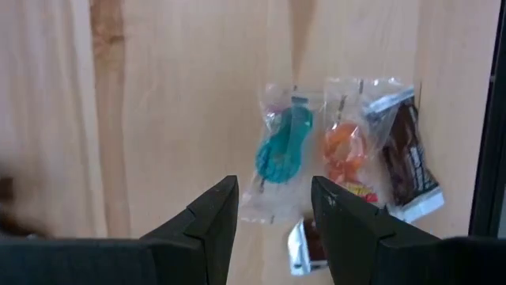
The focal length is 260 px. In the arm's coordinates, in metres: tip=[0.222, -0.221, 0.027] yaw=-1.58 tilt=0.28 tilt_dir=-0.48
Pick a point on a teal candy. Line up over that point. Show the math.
Teal candy: pixel (282, 146)
Where the gripper would land: (265, 172)
Gap right in the picture ≈ 0.010 m
Gap up in the picture ≈ 0.014 m
Picture right, in the arm's axes = (cos(yaw), sin(yaw)) = (cos(-1.58), sin(-1.58)) = (-0.009, -1.000)
Picture up, in the arm's axes = (-sin(yaw), cos(yaw)) = (1.000, -0.009)
Move = gap right × picture right + gap up × picture up = 0.010 × (-0.009, -1.000) + 0.014 × (1.000, -0.009) = (0.014, -0.010) m
Goal = tip + move = (0.222, -0.221) + (0.014, -0.010) = (0.236, -0.231) m
Length of the move = √(0.014² + (-0.010)²) = 0.017 m
Lined up already (within 0.02 m)? 0.017 < 0.02, so yes
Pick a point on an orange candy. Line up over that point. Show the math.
Orange candy: pixel (346, 155)
Where the gripper would land: (265, 172)
Gap right in the picture ≈ 0.048 m
Gap up in the picture ≈ 0.008 m
Picture right, in the arm's axes = (cos(yaw), sin(yaw)) = (cos(-1.58), sin(-1.58)) = (-0.009, -1.000)
Picture up, in the arm's axes = (-sin(yaw), cos(yaw)) = (1.000, -0.009)
Move = gap right × picture right + gap up × picture up = 0.048 × (-0.009, -1.000) + 0.008 × (1.000, -0.009) = (0.008, -0.048) m
Goal = tip + move = (0.222, -0.221) + (0.008, -0.048) = (0.230, -0.269) m
Length of the move = √(0.008² + (-0.048)²) = 0.049 m
Lined up already (within 0.02 m)? 0.049 ≥ 0.02, so no
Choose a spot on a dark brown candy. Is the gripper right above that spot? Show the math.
Dark brown candy: pixel (407, 158)
Where the gripper would land: (265, 172)
Gap right in the picture ≈ 0.084 m
Gap up in the picture ≈ 0.006 m
Picture right, in the arm's axes = (cos(yaw), sin(yaw)) = (cos(-1.58), sin(-1.58)) = (-0.009, -1.000)
Picture up, in the arm's axes = (-sin(yaw), cos(yaw)) = (1.000, -0.009)
Move = gap right × picture right + gap up × picture up = 0.084 × (-0.009, -1.000) + 0.006 × (1.000, -0.009) = (0.005, -0.084) m
Goal = tip + move = (0.222, -0.221) + (0.005, -0.084) = (0.227, -0.305) m
Length of the move = √(0.005² + (-0.084)²) = 0.084 m
Lined up (within 0.02 m)? 0.084 ≥ 0.02, so no
